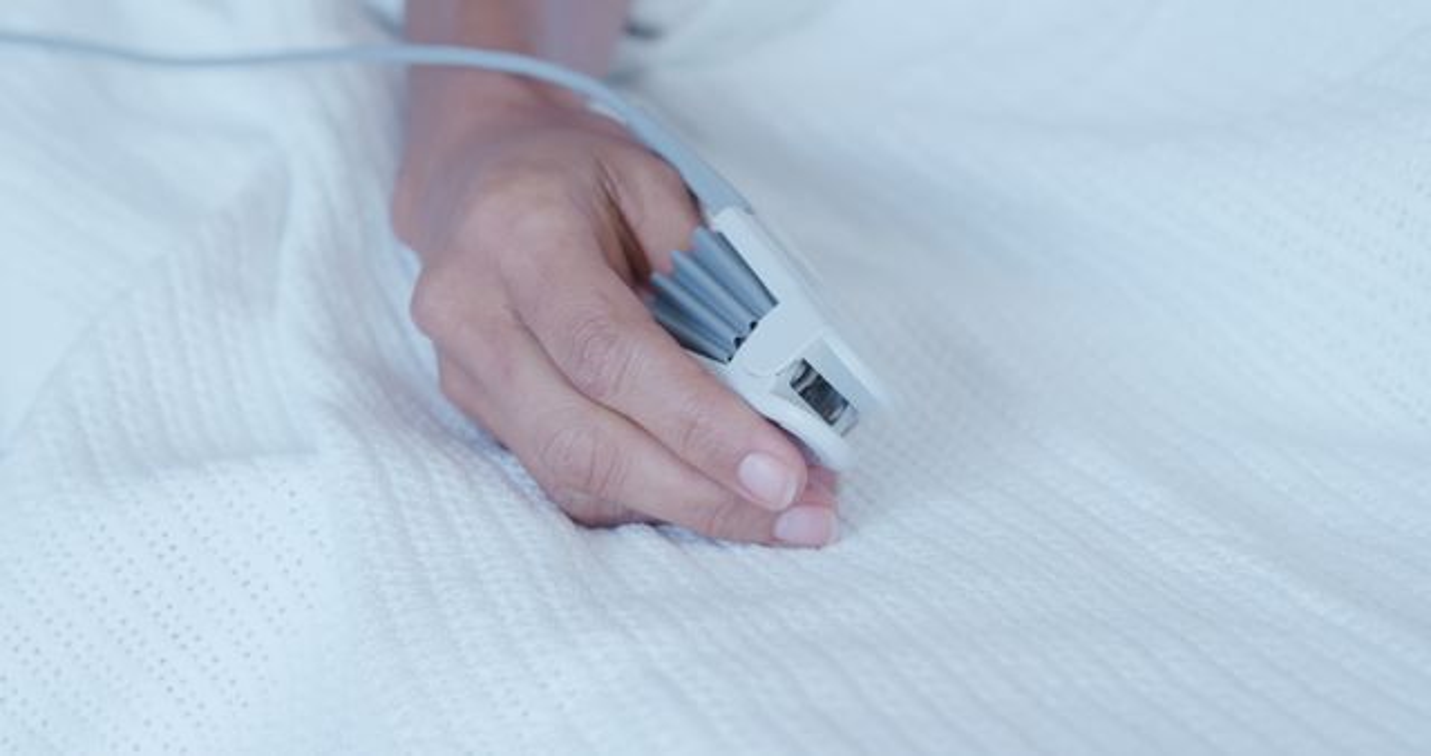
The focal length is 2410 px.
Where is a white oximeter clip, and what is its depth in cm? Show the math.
Pixel: (765, 334)
Endpoints: (694, 235), (853, 455)
Span in pixels = sqrt((853 - 694)^2 + (455 - 235)^2) = 271 px
Physical span ≈ 5.2 cm
Depth = focal length * physical span / span in pixels = 2410 * 5.2 / 271 = 46.2 cm
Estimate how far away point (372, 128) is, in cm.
58.1
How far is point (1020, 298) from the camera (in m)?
0.55
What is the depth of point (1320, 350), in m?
0.50
